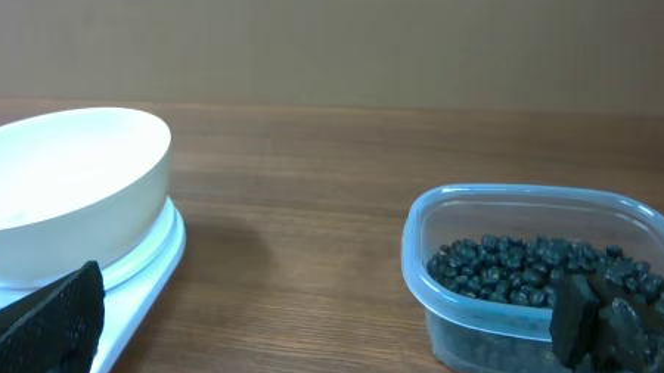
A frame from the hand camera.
The forward offset of the white bowl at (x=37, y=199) from the gripper's fingertips along the tool axis is 25.2 cm.
With respect to the gripper tips, the lateral displacement of the white bowl is 24.6 cm left.
